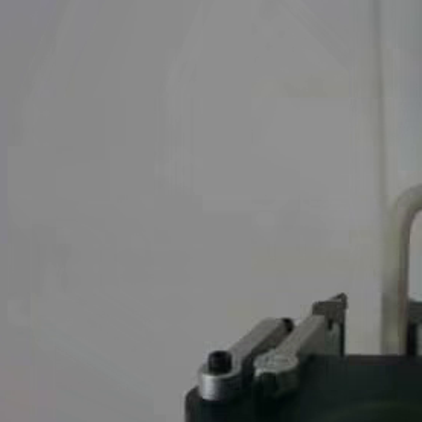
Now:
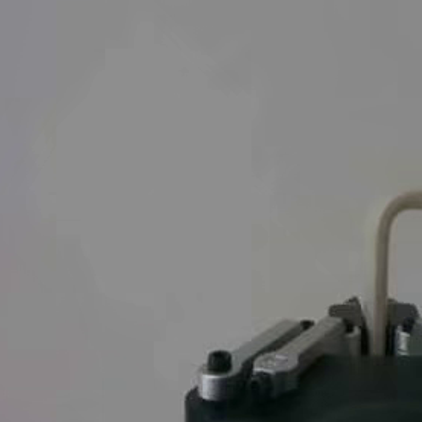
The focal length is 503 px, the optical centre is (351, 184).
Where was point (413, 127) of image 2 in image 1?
[107, 34]
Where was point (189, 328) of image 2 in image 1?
out of view
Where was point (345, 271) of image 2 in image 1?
[38, 189]
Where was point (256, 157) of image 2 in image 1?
out of view
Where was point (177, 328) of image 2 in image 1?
out of view
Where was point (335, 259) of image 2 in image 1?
[27, 177]
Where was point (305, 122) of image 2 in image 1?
out of view
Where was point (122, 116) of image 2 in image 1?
out of view
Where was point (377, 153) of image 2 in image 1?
[68, 62]
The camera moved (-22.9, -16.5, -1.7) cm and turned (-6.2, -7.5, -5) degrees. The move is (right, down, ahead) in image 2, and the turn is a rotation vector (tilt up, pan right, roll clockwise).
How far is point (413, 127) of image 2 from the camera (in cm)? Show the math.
In image 1: (107, 34)
Lens distortion: small
Corrected for the turn = (107, 34) rotated by (6.2, 7.5, 5) degrees = (192, -36)
Shift in x = 192 - 413 = -221 px
Pixels from centre = 192 - 351 = -159 px
Depth = (focal length · move right - pixels from centre · move ahead) / shift = (503 · (-22.9) - (-159) · (-1.7)) / (-221) = (-11518.7 - 270.3) / (-221) = -11789 / (-221) = 53.3 cm
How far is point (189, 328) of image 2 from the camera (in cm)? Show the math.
In image 1: out of view, so can't triangulate
Estimated depth ≈ 54.0 cm
